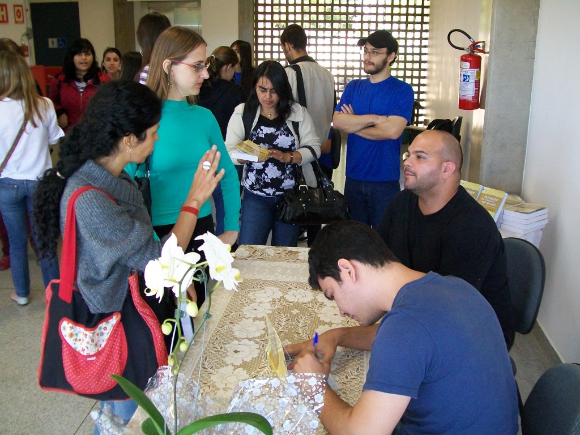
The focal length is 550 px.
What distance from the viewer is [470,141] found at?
4.81 meters

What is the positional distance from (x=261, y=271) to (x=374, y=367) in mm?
1011

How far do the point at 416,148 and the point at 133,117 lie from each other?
1.07 m

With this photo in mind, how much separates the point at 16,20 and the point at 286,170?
6.60 metres

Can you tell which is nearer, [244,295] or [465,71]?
[244,295]

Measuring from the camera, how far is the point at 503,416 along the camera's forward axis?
1237mm

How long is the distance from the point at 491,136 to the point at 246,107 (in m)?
1.65

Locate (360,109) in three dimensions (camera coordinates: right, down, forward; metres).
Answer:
(0.45, -0.69, 3.50)

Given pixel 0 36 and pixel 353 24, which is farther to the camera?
pixel 353 24

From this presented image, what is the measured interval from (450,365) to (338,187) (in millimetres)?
5261

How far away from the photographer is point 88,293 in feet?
4.81

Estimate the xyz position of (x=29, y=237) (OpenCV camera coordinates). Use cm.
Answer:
(-196, 15, 416)

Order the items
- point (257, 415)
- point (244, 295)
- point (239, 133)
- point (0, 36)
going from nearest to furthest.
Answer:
point (257, 415), point (244, 295), point (239, 133), point (0, 36)

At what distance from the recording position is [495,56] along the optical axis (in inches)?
138

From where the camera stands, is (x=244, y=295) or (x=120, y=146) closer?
(x=120, y=146)

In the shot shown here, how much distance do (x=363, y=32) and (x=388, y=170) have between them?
6382 millimetres

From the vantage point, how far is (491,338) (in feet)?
4.17

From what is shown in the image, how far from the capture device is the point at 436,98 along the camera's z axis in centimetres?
766

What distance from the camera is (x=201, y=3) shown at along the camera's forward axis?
8641 mm

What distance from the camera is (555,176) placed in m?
3.02

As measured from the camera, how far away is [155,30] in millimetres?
2828

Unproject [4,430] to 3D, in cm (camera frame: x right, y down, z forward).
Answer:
(-123, 92, 238)

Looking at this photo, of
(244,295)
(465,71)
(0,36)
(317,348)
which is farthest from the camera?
(0,36)
